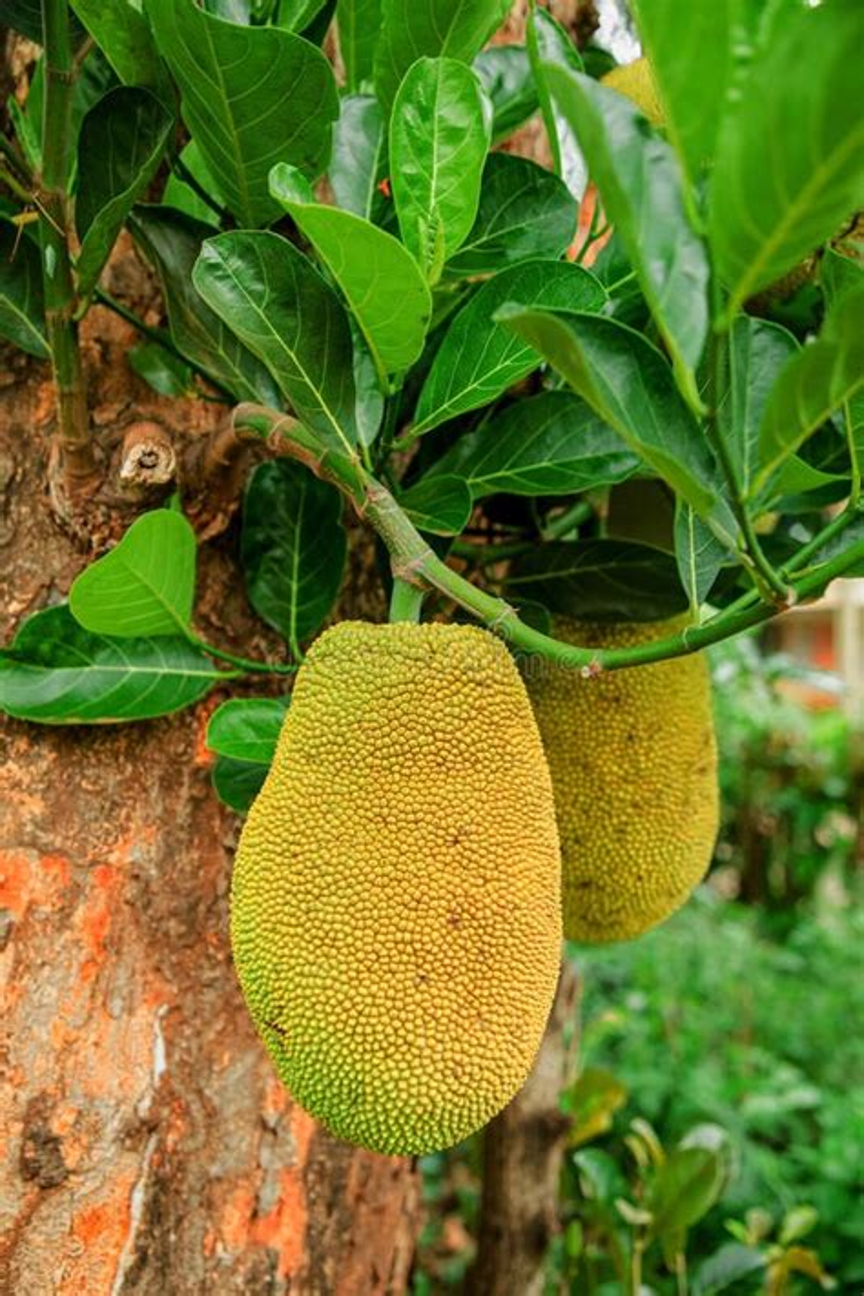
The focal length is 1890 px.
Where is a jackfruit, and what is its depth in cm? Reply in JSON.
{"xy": [403, 884], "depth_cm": 115.4}
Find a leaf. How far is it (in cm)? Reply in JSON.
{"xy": [642, 210], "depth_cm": 91.3}
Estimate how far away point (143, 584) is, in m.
1.309
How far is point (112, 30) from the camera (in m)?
1.215
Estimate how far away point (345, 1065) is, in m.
1.139
